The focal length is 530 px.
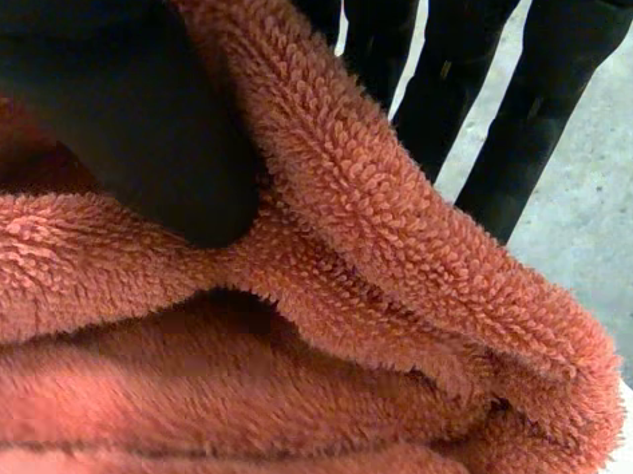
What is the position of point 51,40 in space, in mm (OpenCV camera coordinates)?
(-32, -23, 64)

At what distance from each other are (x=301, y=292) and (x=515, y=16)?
19.41 inches

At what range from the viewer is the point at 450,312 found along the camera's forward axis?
0.086m

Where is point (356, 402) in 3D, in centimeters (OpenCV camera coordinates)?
(0.8, 3.3, 10.4)

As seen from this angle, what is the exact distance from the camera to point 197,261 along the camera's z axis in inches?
3.34

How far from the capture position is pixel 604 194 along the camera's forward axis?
55.6cm

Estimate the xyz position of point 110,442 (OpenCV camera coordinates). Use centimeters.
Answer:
(-3.8, 3.8, 9.5)

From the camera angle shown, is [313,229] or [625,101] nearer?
[313,229]

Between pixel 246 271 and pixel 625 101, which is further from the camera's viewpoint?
pixel 625 101

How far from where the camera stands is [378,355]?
9.2 cm

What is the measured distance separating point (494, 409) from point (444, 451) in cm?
1.3

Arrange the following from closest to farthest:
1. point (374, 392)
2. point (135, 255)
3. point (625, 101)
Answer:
point (135, 255) → point (374, 392) → point (625, 101)

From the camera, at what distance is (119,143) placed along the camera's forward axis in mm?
70

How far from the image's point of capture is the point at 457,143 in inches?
20.76

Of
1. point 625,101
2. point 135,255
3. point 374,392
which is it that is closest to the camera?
point 135,255

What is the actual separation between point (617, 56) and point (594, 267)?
0.218m

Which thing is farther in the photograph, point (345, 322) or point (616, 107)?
point (616, 107)

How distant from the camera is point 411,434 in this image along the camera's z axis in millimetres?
102

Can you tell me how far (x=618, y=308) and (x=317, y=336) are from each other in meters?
0.622

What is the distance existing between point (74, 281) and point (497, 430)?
0.271ft

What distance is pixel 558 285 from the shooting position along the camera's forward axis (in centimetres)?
58.7

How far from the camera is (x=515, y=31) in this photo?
496 millimetres
